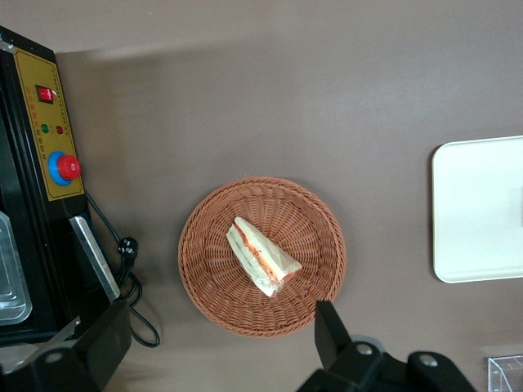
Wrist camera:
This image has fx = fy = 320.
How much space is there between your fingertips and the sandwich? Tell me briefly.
Roughly 341 millimeters.
